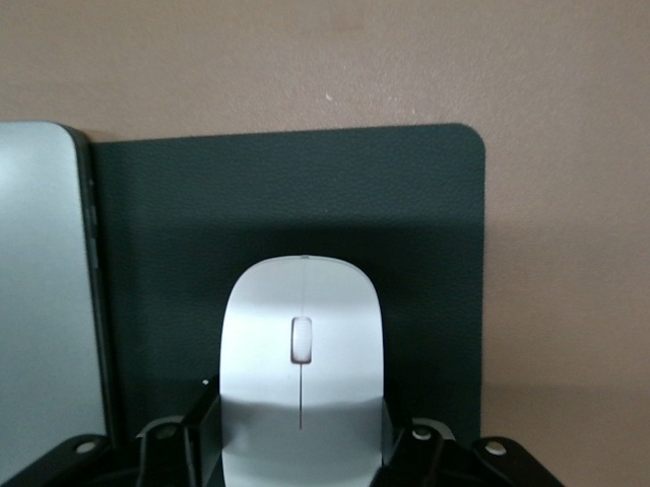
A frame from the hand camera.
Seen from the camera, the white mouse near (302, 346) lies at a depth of 143 mm.
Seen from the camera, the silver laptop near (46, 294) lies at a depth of 148 mm.
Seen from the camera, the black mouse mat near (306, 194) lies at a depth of 148 mm.
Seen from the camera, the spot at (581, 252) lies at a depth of 147 mm.
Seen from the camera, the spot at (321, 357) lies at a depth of 143 mm.
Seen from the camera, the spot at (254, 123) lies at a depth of 147 mm.
